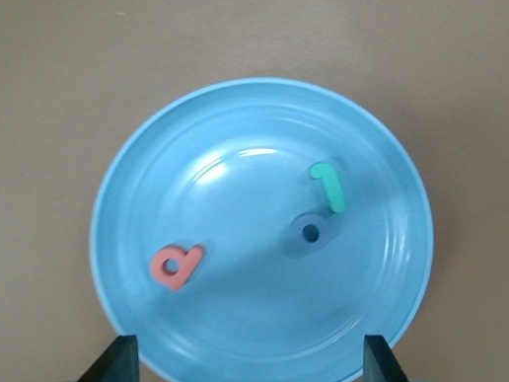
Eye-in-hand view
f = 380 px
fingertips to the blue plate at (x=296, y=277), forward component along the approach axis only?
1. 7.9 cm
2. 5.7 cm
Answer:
1
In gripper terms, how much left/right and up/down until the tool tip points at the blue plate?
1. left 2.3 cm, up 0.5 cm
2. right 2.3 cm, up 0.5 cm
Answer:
2
